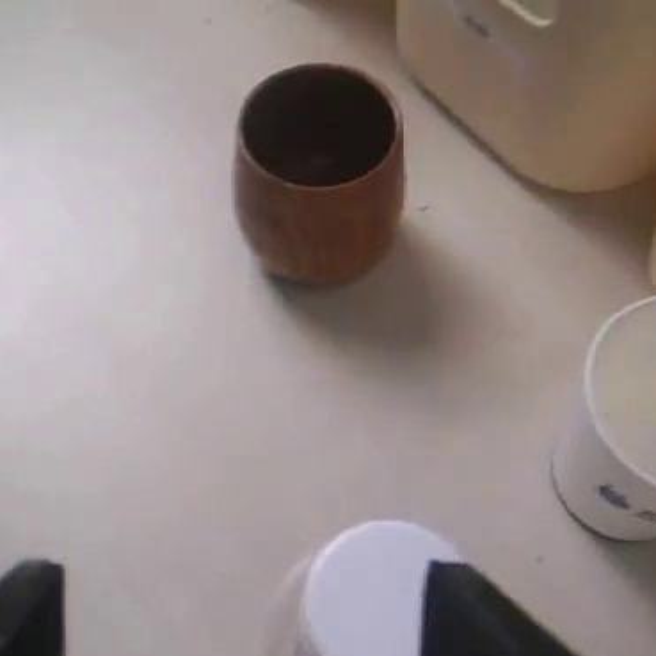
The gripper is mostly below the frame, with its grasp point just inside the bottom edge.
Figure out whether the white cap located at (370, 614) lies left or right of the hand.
Should be right.

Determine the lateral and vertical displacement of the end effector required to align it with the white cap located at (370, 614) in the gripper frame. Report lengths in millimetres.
It's 27 millimetres to the right and 40 millimetres down.

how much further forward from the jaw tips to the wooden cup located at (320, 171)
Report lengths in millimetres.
About 308 millimetres along the axis.

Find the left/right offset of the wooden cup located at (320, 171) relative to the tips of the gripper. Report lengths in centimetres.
It comes to 3.5 centimetres to the right.

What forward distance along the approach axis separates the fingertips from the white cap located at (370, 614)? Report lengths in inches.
Roughly 2.4 inches.

